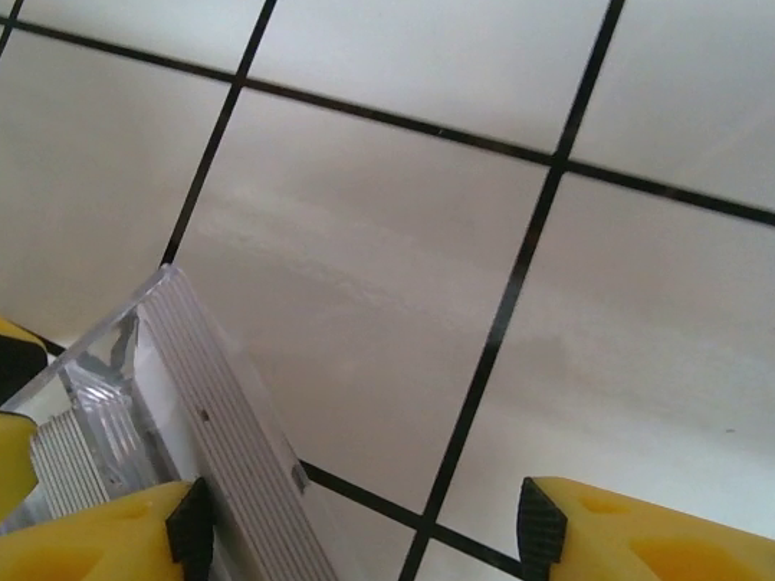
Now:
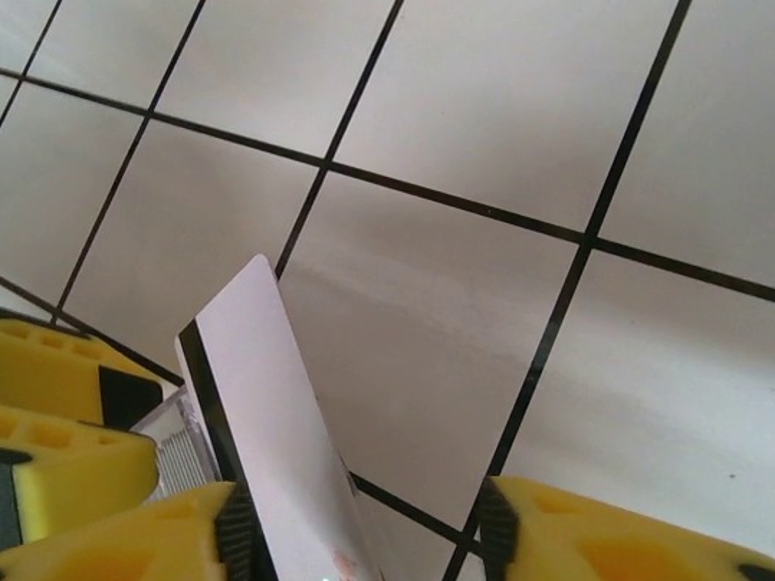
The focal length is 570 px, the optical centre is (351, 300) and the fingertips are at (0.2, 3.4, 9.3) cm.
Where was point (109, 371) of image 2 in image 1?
out of view
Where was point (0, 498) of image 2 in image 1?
out of view
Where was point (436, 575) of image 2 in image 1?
[395, 566]
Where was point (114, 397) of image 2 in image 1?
out of view
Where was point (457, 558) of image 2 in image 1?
[418, 546]
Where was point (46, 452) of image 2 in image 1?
out of view
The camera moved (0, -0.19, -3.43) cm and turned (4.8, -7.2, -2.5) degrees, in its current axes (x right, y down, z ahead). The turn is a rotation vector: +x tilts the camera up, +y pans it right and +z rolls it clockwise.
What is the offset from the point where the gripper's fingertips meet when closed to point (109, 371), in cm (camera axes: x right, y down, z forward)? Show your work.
Match in image 1: out of view, so can't triangulate
Depth ≈ 19.0 cm
Right of the camera = (x - centre x) * depth / focal length = (109 - 351) * 19.0 / 570 = -8.1 cm
Down from the camera = (y - centre y) * depth / focal length = (371 - 300) * 19.0 / 570 = 2.4 cm
Offset = (right, down, depth) - fingertips = (-8.1, 2.4, 19.0) - (0.2, 3.4, 9.3) = (-8.3, -1.0, 9.7) cm
If I closed now, would that point be between the fingertips? no
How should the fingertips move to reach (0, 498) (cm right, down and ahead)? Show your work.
Match in image 1: out of view, so can't triangulate
Depth ≈ 12.3 cm
Right of the camera = (x - centre x) * depth / focal length = (0 - 351) * 12.3 / 570 = -7.6 cm
Down from the camera = (y - centre y) * depth / focal length = (498 - 300) * 12.3 / 570 = 4.3 cm
Offset = (right, down, depth) - fingertips = (-7.6, 4.3, 12.3) - (0.2, 3.4, 9.3) = (-7.8, 0.9, 3.0) cm
If I closed now, would that point be between the fingertips? no
